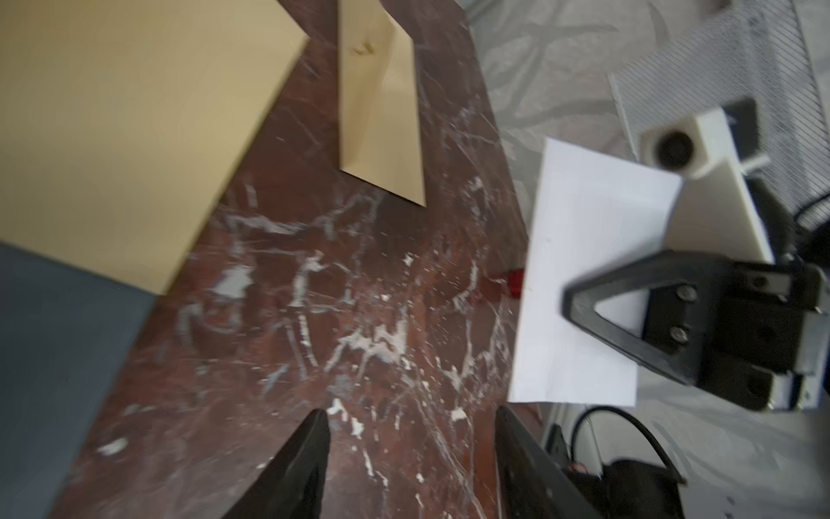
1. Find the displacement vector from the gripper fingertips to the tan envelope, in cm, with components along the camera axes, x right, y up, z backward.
(-13.9, 10.6, -4.4)
